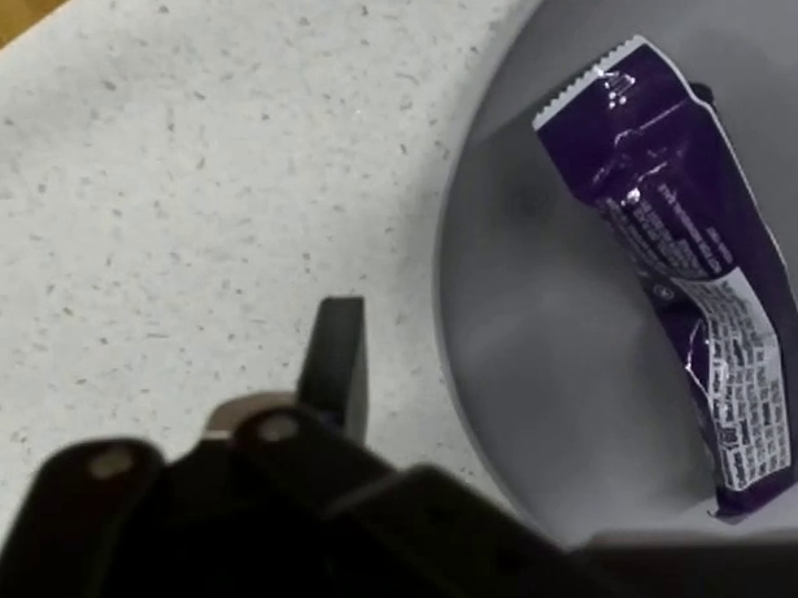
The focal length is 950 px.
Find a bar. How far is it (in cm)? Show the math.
Pixel: (696, 287)
Edges: (646, 296), (772, 237)
Size in pixels = √((772 − 646)² + (296 − 237)²) = 139 px
Real size ≈ 3.6 cm
Distance from the camera = focal length × real size / size in pixels = 950 × 3.6 / 139 = 24.6 cm
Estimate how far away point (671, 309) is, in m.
0.26
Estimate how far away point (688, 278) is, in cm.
23.8
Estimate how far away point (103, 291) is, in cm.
28.0
